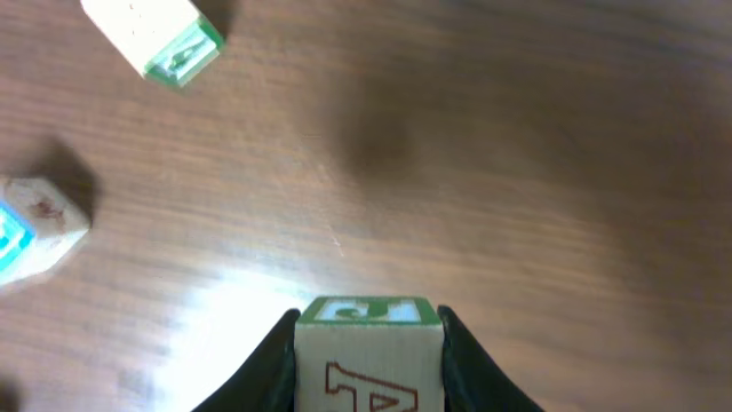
Question: quick q: the surface at column 181, row 283 under 90 millimeters from the cam? Yes or no?
Answer: No

Question: What's nearer the camera in this picture, the surface at column 710, row 287 or the surface at column 420, row 334?
Answer: The surface at column 420, row 334

Question: Who's farther from the camera here, the surface at column 211, row 33 or the surface at column 168, row 389?
Answer: The surface at column 168, row 389

Question: what is distance of the surface at column 591, row 37 to the camera
Give it in millimeters.
Answer: Approx. 166 millimeters

Question: How far is the surface at column 365, row 117 from where the picture was taken (millimeters)?
Answer: Approx. 164 millimeters

Question: Find the distance between the surface at column 591, row 37 and the surface at column 365, row 117. Give it in millimeters.
Answer: Approx. 109 millimeters

Question: In the actual world, the surface at column 168, row 389 is how far from the surface at column 211, row 33 (millimeters)?
Answer: Approx. 156 millimeters

